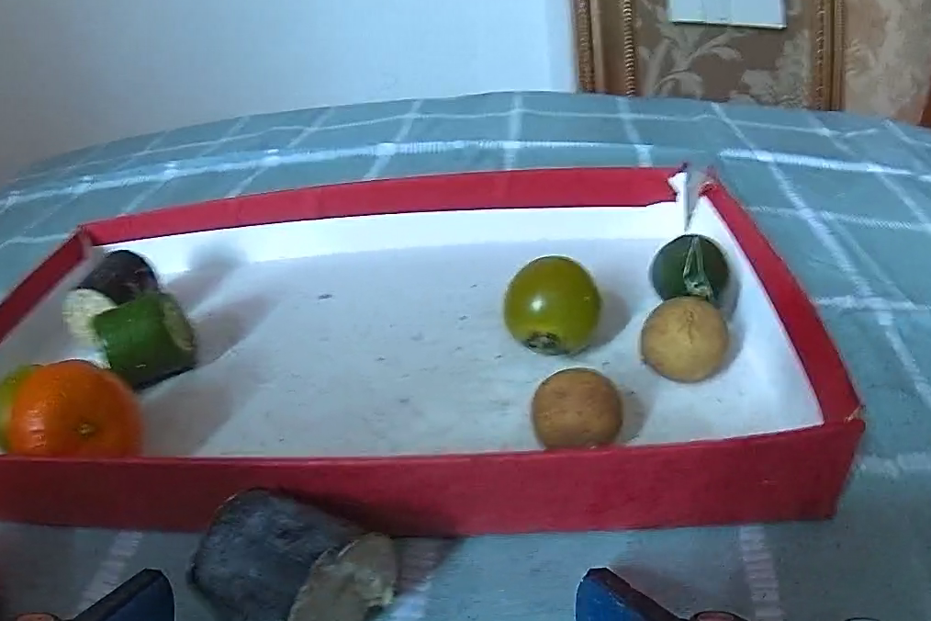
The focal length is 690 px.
<question>Sweeping the dark green fruit near column 695, row 269 closer to the green tomato near column 552, row 303: fingers go on which side of the dark green fruit near column 695, row 269, left or right, in the camera view?</question>
<answer>Right.</answer>
<question>Moving the dark green fruit near column 695, row 269 away from the photo's centre by pulling: which side is the puller on, right or left?</question>
<answer>Right.</answer>
